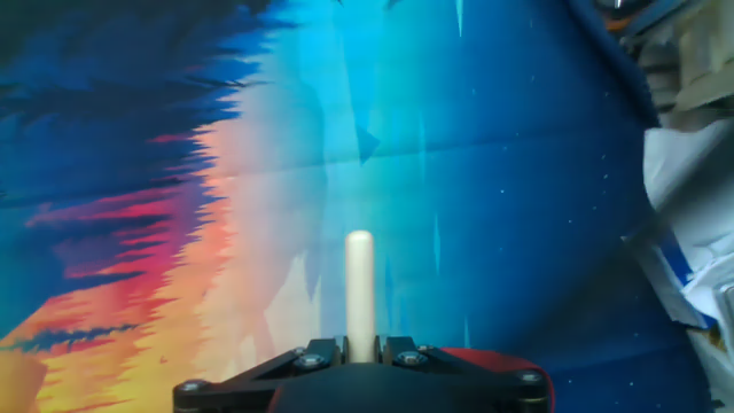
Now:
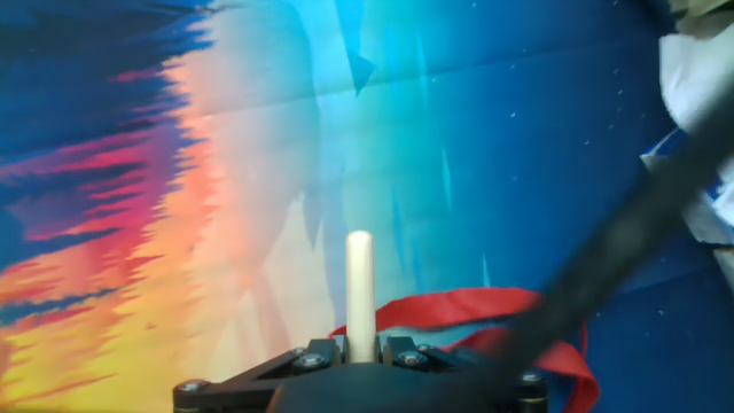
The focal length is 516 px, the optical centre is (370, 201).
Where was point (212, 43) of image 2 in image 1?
[240, 113]
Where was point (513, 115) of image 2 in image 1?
[501, 191]
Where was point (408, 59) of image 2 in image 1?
[410, 136]
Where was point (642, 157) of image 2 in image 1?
[622, 238]
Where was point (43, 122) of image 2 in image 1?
[87, 175]
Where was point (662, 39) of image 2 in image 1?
[647, 132]
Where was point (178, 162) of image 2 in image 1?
[199, 216]
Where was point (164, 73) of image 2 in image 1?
[194, 138]
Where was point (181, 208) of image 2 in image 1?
[198, 257]
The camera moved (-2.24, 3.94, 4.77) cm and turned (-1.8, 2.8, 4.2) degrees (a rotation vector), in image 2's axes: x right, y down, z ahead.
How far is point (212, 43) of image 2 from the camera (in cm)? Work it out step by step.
Same point in image 1: (240, 113)
Lens distortion: small
With the camera's turn undone = (240, 113) rotated by (1.8, -2.8, -4.2) degrees = (205, 106)
Parallax in y = 106 − 43 = 63 px
Pixels from centre = 106 − 201 = -95 px
Depth = (focal length × move down − pixels from centre × move ahead) ÷ parallax = (516 × 3.94 − (-95) × 4.77) ÷ 63 = (2033.04 − (-453.15)) ÷ 63 = 2486.19 ÷ 63 = 39.5 cm
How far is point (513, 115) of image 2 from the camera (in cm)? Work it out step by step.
Same point in image 1: (501, 191)
Lens distortion: small
With the camera's turn undone = (501, 191) rotated by (1.8, -2.8, -4.2) degrees = (473, 166)
Parallax in y = 166 − 115 = 51 px
Pixels from centre = 166 − 201 = -35 px
Depth = (focal length × move down − pixels from centre × move ahead) ÷ parallax = (516 × 3.94 − (-35) × 4.77) ÷ 51 = (2033.04 − (-166.95)) ÷ 51 = 2199.99 ÷ 51 = 43.1 cm
